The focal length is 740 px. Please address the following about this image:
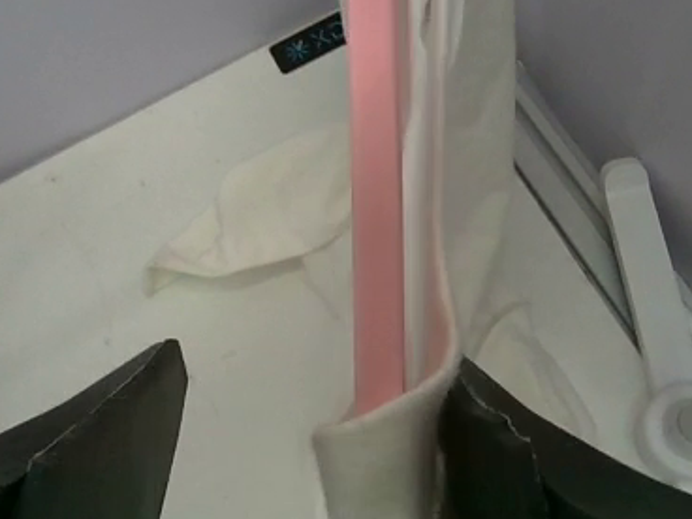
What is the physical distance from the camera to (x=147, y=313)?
0.55 metres

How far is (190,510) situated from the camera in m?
0.49

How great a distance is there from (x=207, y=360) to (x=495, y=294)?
209 mm

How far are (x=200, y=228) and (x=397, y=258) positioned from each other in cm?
46.3

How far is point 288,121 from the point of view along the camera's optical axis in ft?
1.95

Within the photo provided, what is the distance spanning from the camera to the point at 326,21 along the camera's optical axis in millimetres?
625

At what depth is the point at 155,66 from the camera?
0.60m

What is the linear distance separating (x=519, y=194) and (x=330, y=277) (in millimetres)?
150

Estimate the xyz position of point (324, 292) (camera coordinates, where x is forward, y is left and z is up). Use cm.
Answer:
(53.3, 1.6, -2.4)

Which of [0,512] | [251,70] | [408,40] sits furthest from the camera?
[251,70]

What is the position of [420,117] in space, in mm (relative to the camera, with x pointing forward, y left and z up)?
(130, -13, 25)

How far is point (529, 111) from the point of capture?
0.58 metres

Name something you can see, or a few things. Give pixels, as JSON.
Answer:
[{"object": "pink hanger", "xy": [373, 158]}]

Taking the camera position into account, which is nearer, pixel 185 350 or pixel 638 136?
pixel 638 136

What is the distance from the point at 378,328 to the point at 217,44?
0.53 metres

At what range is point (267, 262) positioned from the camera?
549mm

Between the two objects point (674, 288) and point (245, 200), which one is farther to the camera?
point (245, 200)

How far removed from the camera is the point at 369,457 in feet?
0.39
